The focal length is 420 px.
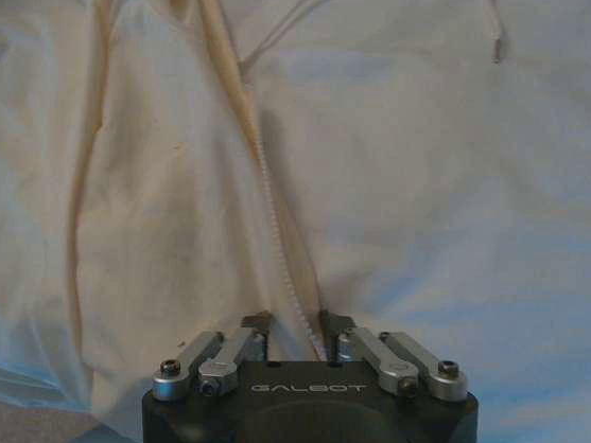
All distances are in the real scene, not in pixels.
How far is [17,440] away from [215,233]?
47.26 inches

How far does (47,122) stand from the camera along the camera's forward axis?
1.002 ft

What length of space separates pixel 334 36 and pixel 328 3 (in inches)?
0.86

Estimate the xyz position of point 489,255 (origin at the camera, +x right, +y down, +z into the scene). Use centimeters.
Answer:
(10.6, 1.9, 23.2)

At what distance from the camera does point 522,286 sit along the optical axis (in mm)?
223

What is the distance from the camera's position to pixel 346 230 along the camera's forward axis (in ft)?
0.754

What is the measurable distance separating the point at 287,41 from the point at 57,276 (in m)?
0.206

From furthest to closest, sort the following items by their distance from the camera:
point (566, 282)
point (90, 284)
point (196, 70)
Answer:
point (196, 70) > point (90, 284) > point (566, 282)

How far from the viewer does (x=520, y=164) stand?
0.234 meters

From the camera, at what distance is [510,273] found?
0.226 meters

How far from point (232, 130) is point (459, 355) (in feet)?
0.595

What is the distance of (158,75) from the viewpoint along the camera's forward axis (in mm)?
294

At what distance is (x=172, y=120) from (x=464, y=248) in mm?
194

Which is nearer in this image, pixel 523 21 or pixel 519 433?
pixel 519 433

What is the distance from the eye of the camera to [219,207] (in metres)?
0.226

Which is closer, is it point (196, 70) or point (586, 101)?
point (586, 101)

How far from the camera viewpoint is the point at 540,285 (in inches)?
8.63

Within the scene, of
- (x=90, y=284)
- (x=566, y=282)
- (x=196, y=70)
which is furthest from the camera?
(x=196, y=70)

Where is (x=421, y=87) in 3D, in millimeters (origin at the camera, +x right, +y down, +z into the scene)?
(73, -78, 246)

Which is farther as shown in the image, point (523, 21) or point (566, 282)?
point (523, 21)

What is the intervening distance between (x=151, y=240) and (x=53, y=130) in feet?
0.460

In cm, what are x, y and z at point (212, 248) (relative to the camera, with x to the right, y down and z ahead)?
(-4.6, 1.5, 23.0)

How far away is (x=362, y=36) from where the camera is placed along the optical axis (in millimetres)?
244
